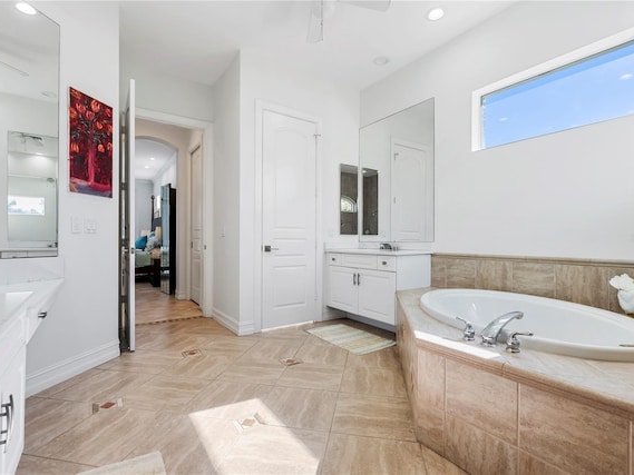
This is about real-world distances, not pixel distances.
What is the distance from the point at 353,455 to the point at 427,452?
33 centimetres

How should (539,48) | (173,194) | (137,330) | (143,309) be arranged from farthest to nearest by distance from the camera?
(173,194)
(143,309)
(137,330)
(539,48)

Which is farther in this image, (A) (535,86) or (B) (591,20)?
(A) (535,86)

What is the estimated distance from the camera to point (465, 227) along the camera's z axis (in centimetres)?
288

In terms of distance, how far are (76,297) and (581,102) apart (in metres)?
3.76

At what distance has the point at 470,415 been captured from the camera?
1.28 meters

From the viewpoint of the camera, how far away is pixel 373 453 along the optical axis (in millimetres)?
1408

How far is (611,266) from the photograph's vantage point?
2023 mm

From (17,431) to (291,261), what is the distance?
8.31ft

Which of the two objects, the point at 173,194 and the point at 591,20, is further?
the point at 173,194

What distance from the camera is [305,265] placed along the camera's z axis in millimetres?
3546

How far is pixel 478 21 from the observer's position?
275 cm

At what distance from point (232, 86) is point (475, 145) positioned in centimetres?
246

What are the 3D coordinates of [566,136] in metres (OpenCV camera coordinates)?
(1.74, -0.71, 2.25)

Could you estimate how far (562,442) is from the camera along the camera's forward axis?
3.38ft

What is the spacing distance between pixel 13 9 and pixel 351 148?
3059 millimetres

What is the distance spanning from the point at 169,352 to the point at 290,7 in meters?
2.99

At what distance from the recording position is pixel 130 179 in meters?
2.54

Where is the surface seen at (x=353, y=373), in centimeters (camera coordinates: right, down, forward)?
(26, 96, 225)

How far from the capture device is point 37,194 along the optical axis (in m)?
1.94

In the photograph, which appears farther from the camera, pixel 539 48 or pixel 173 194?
pixel 173 194

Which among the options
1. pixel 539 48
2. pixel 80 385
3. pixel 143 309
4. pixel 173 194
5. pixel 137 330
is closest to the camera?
pixel 80 385

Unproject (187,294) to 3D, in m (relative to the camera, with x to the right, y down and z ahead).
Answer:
(-1.96, 0.86, 4.81)
